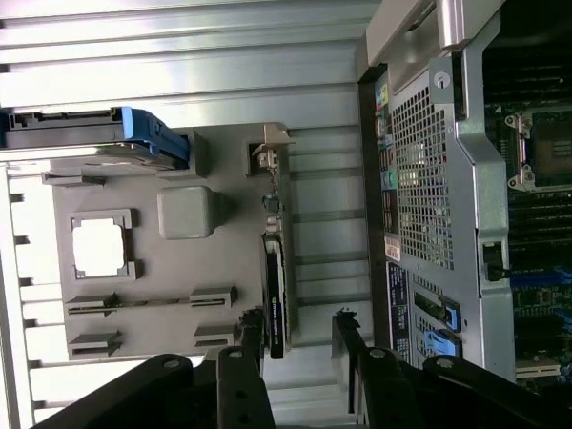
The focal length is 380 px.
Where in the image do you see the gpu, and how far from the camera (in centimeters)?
(275, 272), 27.3 centimeters

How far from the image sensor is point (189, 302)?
32.3 centimetres

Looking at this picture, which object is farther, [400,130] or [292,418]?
[292,418]

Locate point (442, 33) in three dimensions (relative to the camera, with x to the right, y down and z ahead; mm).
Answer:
(81, -93, 194)

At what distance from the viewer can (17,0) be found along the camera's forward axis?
13.35 inches

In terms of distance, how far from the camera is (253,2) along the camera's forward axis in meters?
0.34

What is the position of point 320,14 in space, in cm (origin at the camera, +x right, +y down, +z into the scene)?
(3.2, -18.4, 34.4)

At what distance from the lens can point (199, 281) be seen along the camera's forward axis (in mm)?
346

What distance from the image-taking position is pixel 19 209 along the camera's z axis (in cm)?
34.7

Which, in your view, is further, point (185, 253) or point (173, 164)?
point (185, 253)

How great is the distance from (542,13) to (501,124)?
89 millimetres

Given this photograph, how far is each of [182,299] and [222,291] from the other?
0.04 meters

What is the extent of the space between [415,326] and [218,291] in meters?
0.18

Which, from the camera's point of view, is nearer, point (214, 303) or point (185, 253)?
point (214, 303)

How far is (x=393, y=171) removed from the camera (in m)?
0.31

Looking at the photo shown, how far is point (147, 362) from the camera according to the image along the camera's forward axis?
9.8 centimetres

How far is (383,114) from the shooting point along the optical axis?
0.32 meters

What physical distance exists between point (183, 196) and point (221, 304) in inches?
5.88
